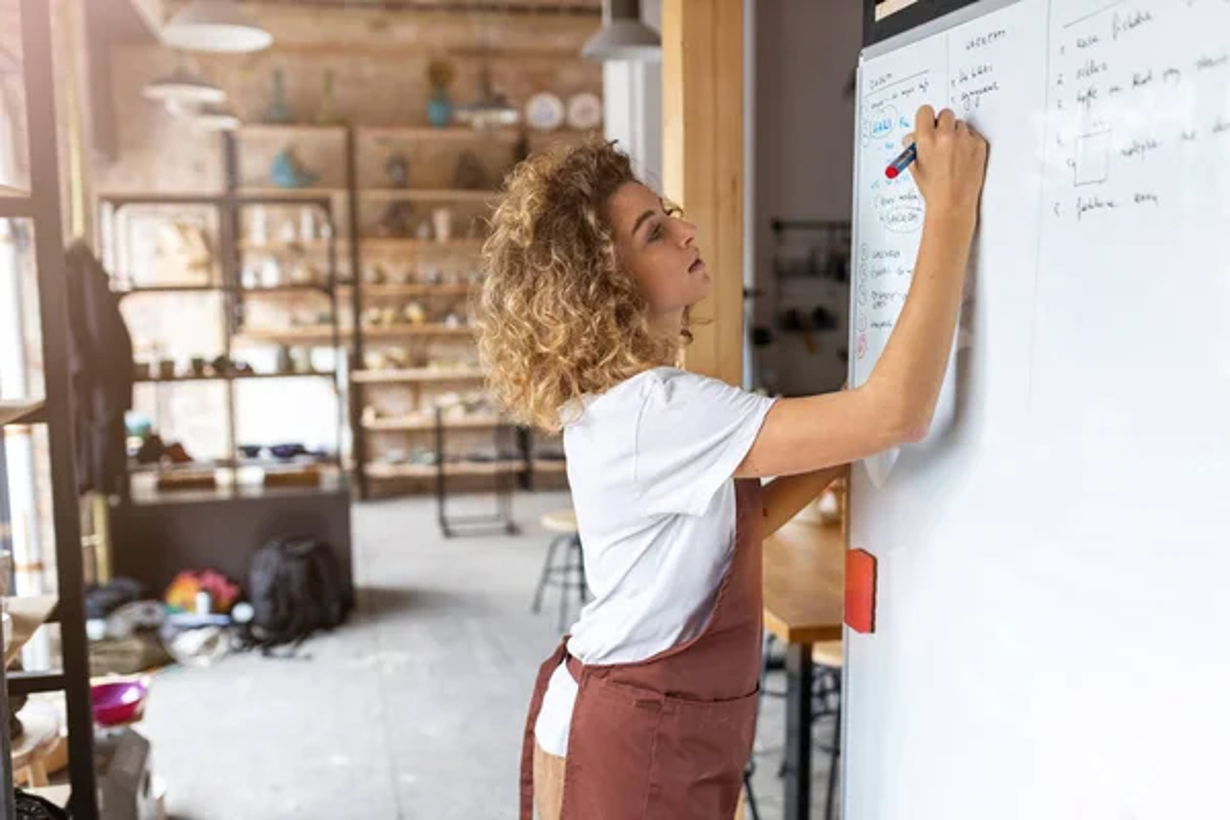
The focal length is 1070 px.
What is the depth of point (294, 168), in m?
7.199
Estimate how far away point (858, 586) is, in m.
1.517
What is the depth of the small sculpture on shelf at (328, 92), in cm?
731.6
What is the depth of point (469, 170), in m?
7.570
